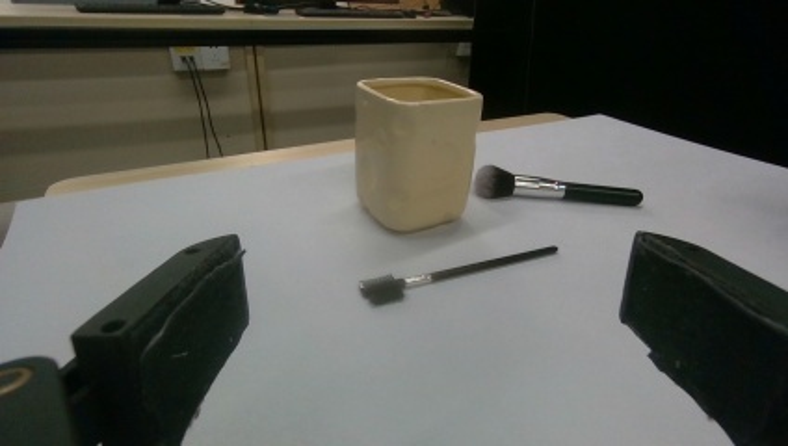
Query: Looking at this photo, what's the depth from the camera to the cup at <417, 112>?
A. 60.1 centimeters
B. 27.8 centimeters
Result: B
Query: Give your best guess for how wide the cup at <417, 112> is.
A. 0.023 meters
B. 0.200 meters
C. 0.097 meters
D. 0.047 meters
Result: C
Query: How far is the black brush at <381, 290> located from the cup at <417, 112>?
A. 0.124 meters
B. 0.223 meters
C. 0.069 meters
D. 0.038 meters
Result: A
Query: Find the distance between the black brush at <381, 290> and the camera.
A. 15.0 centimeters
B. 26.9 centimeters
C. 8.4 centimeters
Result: B
